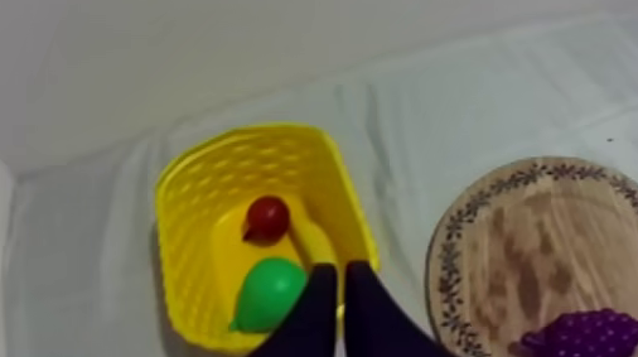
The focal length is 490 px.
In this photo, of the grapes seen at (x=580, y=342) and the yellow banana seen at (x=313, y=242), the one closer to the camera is the grapes.
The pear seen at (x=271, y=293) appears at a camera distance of 17.8 in.
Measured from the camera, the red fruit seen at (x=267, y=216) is 20.9 in away.
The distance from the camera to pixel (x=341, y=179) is 19.2 in.
